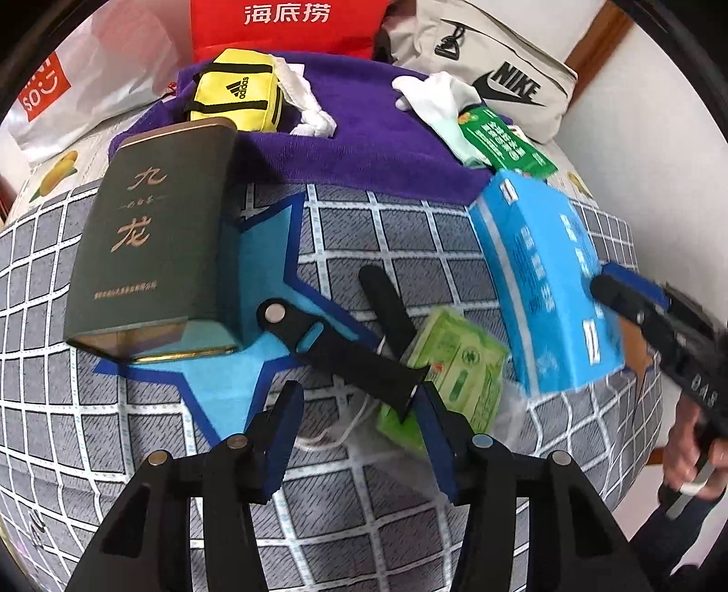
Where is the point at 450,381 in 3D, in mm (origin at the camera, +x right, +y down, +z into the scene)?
(44, 31, 128)

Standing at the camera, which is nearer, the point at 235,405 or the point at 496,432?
the point at 235,405

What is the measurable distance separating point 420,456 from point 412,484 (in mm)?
17

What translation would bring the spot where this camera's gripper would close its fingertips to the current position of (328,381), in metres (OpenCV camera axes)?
(-0.016, -0.001, 0.013)

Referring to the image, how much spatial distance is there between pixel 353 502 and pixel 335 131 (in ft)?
0.872

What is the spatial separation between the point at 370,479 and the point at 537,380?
118 mm

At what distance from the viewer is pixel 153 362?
122 mm

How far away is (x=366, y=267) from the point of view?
169mm

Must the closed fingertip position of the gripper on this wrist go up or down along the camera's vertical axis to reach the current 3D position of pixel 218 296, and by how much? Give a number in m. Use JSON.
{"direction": "up", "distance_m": 0.042}

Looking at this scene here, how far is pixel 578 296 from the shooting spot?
0.134 m

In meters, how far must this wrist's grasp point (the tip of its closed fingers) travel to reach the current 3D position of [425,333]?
0.045

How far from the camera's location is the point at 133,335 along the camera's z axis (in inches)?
3.19

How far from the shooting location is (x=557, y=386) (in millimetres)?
130

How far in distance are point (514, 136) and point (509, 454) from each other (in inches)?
11.43

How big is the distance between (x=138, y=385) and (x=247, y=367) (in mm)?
69

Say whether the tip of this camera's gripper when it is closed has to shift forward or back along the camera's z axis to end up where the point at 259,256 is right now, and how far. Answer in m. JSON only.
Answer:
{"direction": "forward", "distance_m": 0.025}

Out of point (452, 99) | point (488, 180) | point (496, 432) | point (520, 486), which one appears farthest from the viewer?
point (452, 99)

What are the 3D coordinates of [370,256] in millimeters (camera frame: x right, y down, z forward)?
(7, -38, 174)

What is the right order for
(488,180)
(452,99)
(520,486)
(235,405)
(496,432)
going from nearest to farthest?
(520,486) → (235,405) → (496,432) → (488,180) → (452,99)

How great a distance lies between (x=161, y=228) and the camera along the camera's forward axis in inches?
3.35

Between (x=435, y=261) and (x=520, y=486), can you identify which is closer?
(x=520, y=486)

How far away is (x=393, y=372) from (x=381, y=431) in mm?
31

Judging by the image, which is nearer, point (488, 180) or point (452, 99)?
point (488, 180)

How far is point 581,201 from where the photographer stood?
0.989 ft

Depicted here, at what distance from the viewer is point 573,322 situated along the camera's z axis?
0.128 metres

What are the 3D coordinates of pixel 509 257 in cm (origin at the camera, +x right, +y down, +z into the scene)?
(10.3, -4.1, 17.0)

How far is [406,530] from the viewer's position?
122mm
